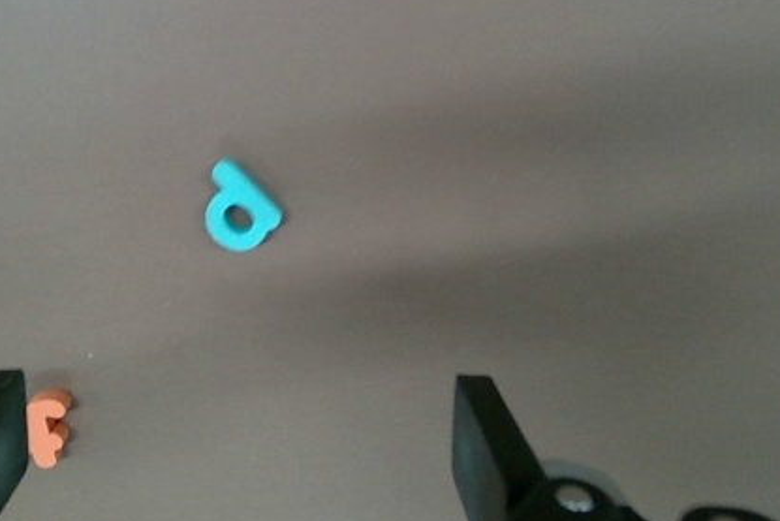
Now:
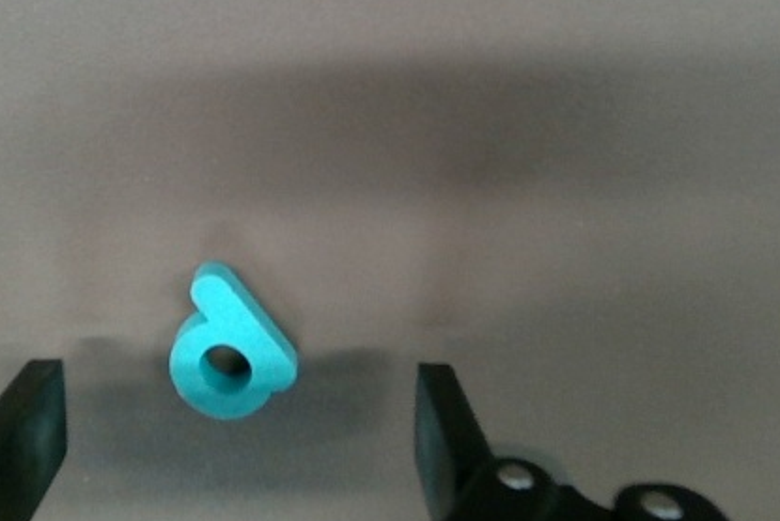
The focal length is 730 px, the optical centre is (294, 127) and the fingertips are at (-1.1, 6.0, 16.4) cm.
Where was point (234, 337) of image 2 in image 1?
[242, 199]
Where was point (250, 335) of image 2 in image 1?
[252, 198]
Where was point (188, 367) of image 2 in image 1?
[215, 219]
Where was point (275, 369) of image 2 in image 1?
[267, 215]
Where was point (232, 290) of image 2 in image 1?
[238, 171]
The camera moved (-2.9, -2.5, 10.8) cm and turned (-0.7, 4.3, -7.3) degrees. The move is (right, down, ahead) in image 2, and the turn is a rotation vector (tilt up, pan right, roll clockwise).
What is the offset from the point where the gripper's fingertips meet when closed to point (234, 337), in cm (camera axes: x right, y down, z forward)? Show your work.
In image 1: (242, 199)
Lens distortion: small
Without the rotation = (242, 199) rotated by (0.7, -4.3, 7.3) degrees = (179, 180)
Disparity in y = 180 - 337 = -157 px
Pixels from centre = 180 - 127 = 53 px
Depth = (focal length * move down - pixels from centre * move ahead) / disparity = (730 * (-2.5) - 53 * 10.8) / (-157) = (-1825 - 572.4) / (-157) = -2397.4 / (-157) = 15.3 cm
Right of the camera = (x - centre x) * depth / focal length = (234 - 294) * 15.3 / 730 = -1.3 cm
Down from the camera = (y - centre y) * depth / focal length = (337 - 127) * 15.3 / 730 = 4.4 cm
Offset = (right, down, depth) - fingertips = (-1.3, 4.4, 15.3) - (-1.1, 6.0, 16.4) = (-0.2, -1.6, -1.1) cm
Between the fingers? maybe
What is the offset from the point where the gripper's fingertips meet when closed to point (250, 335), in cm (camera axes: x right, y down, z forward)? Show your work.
In image 1: (252, 198)
Lens distortion: small
Without the rotation = (252, 198) rotated by (0.7, -4.3, 7.3) degrees = (189, 180)
Disparity in y = 180 - 335 = -155 px
Pixels from centre = 180 - 127 = 53 px
Depth = (focal length * move down - pixels from centre * move ahead) / disparity = (730 * (-2.5) - 53 * 10.8) / (-155) = (-1825 - 572.4) / (-155) = -2397.4 / (-155) = 15.5 cm
Right of the camera = (x - centre x) * depth / focal length = (250 - 294) * 15.5 / 730 = -0.9 cm
Down from the camera = (y - centre y) * depth / focal length = (335 - 127) * 15.5 / 730 = 4.4 cm
Offset = (right, down, depth) - fingertips = (-0.9, 4.4, 15.5) - (-1.1, 6.0, 16.4) = (0.2, -1.6, -0.9) cm
Between the fingers? maybe
